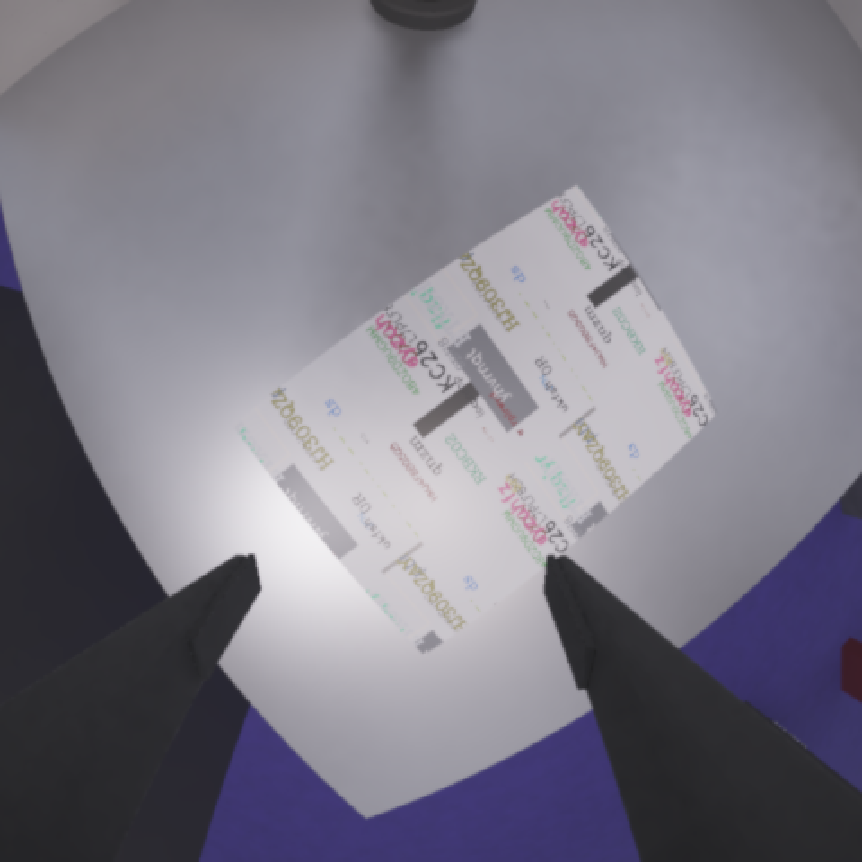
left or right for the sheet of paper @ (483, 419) Right
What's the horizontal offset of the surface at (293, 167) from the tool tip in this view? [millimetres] 90mm to the left
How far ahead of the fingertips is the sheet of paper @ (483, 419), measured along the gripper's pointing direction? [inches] 8.2in
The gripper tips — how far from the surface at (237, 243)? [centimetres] 26.6cm
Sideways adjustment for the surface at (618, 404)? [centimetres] 13.9cm to the right
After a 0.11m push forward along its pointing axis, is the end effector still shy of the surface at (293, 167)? Yes
